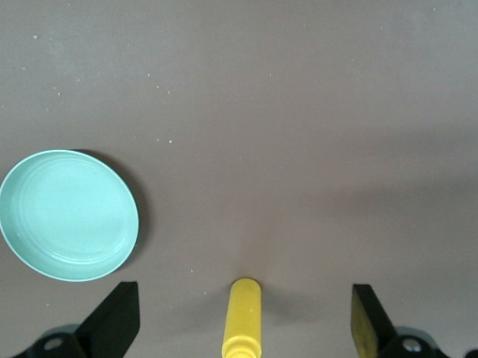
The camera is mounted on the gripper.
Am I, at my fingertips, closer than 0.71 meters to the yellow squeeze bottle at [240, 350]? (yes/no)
Yes
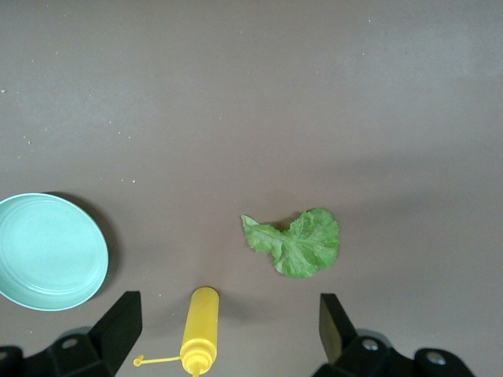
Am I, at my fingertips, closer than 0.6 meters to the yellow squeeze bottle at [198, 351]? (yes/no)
Yes
